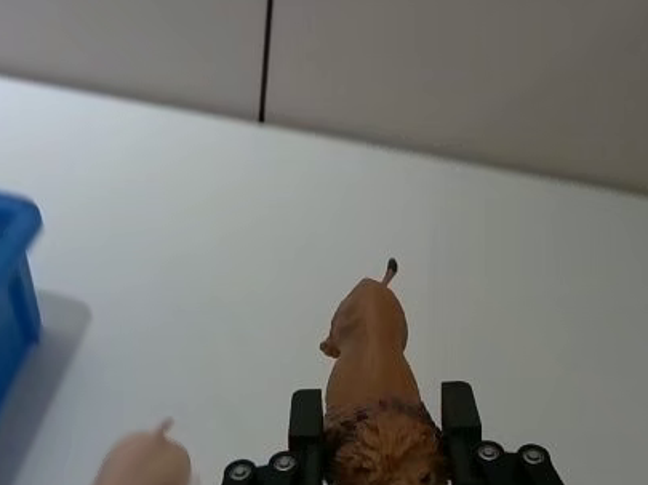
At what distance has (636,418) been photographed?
1.087 ft

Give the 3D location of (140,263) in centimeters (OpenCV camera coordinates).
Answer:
(-10.5, 1.2, 36.9)

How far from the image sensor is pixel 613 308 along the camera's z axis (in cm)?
39.4

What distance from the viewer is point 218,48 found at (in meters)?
0.47

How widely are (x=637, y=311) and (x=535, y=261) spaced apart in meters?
0.07

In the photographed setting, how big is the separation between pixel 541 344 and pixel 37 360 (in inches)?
10.66

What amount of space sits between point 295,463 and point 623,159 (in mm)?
429

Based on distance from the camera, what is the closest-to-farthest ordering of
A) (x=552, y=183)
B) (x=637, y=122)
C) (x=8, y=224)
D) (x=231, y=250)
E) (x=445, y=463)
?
(x=445, y=463) → (x=8, y=224) → (x=231, y=250) → (x=637, y=122) → (x=552, y=183)

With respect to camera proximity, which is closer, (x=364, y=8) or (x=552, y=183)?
(x=364, y=8)

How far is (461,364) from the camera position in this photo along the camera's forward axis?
1.127 ft

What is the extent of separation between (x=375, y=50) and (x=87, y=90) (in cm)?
22.9

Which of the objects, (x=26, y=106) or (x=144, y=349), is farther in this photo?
(x=26, y=106)

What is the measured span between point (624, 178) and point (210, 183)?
0.32 metres

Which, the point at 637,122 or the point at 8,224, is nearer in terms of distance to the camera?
the point at 8,224

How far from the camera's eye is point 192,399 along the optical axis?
0.31 m

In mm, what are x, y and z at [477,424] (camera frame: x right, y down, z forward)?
(38, 45, 152)

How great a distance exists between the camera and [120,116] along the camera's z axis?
474 millimetres

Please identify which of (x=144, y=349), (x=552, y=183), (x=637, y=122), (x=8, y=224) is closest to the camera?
(x=8, y=224)

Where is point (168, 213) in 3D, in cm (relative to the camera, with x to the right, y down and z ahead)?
(-9.7, -1.8, 40.3)

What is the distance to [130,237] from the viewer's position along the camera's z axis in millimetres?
383

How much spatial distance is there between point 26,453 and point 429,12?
0.35m

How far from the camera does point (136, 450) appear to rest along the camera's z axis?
0.752 feet

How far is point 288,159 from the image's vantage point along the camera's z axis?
1.527ft
